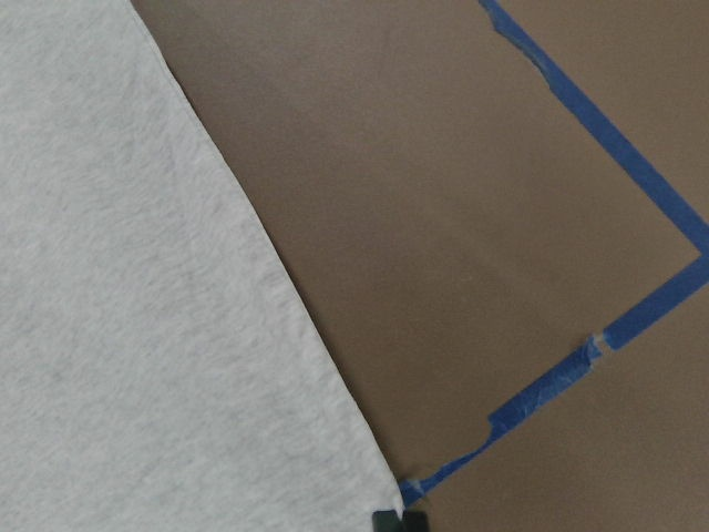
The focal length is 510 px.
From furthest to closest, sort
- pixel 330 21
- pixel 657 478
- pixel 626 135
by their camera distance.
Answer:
pixel 330 21
pixel 626 135
pixel 657 478

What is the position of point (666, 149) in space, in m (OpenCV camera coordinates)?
(0.137, -0.051, 0.226)

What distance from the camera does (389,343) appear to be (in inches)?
9.21

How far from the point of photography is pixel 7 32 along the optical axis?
0.946ft

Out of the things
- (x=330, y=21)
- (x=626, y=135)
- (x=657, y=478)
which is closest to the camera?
(x=657, y=478)

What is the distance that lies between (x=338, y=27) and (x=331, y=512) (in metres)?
0.229

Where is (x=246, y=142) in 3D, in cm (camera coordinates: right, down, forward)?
(-5.5, -6.1, 25.8)

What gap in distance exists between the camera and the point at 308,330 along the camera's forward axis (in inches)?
9.24

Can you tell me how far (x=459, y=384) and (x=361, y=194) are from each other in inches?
3.87

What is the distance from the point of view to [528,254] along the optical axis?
230 millimetres

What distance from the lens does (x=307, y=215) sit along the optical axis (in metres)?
0.248

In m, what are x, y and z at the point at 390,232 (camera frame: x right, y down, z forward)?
(0.016, -0.015, 0.241)

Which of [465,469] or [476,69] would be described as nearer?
[465,469]

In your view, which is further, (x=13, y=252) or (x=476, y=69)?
(x=13, y=252)

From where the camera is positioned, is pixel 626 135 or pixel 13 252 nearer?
pixel 626 135

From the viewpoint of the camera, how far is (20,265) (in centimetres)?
26.6

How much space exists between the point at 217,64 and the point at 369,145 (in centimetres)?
9.3

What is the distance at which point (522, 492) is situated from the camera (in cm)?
21.7

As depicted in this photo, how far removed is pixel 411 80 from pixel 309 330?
5.13 inches

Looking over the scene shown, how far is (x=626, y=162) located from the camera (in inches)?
8.98

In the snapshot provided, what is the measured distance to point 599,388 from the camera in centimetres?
21.7

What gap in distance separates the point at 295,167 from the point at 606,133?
14.5 centimetres

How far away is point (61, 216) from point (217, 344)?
0.109 metres
